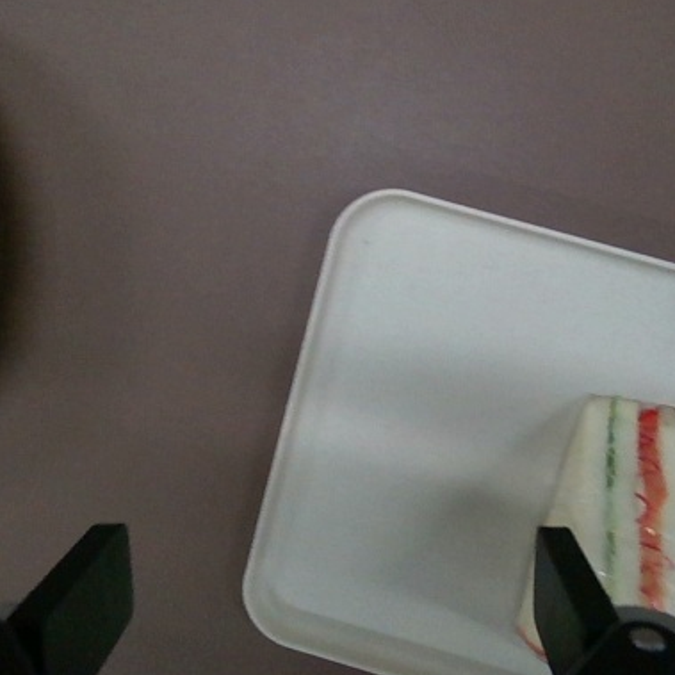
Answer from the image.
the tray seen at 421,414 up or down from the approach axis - down
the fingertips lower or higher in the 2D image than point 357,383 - lower
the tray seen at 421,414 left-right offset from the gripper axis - right 3 cm
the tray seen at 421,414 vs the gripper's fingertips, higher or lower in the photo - higher
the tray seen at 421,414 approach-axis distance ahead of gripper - 21 cm
